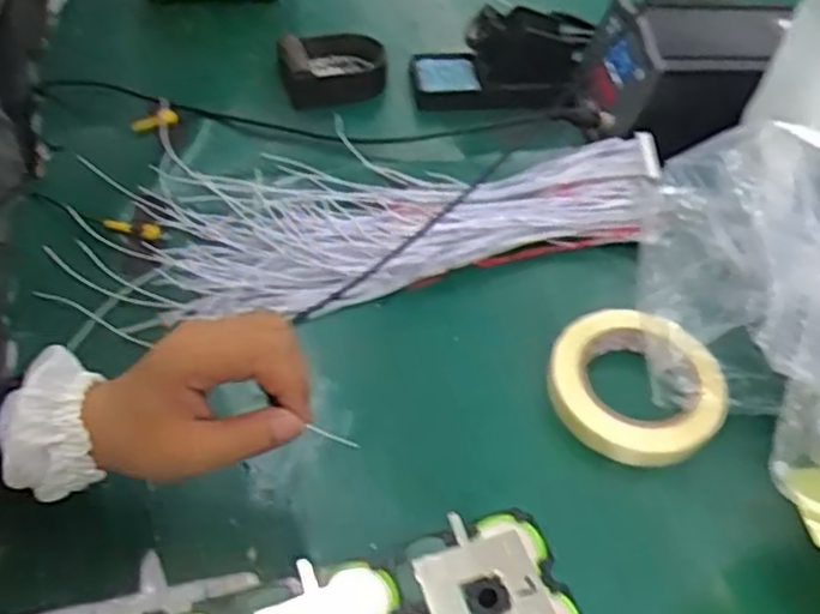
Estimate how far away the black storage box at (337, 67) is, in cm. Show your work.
Opposite edges: (280, 71), (386, 71)
True span ≈ 10.6 cm
Span in the image = 386 − 280 = 106 px
Focal length ≈ 850 px
Distance = focal length × true span ÷ span in the image = 850 × 10.6 ÷ 106 = 85.0 cm
